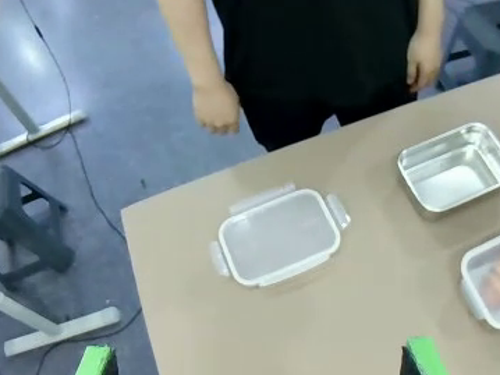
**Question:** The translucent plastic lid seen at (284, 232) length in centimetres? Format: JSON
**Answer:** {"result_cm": 23.2}

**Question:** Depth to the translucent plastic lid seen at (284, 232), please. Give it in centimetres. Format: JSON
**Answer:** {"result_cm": 83.6}

